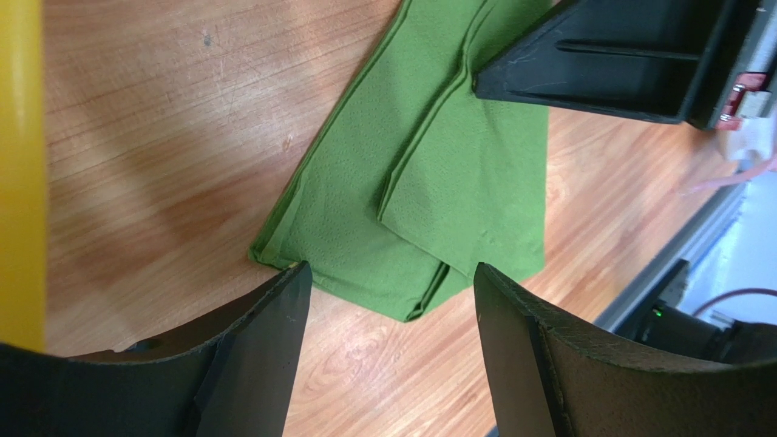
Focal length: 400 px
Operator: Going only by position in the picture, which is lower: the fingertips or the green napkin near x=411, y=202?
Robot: The fingertips are lower in the picture.
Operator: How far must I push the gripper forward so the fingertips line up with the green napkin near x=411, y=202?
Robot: That'd be 4.2 centimeters.
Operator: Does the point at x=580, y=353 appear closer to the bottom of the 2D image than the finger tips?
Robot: Yes.
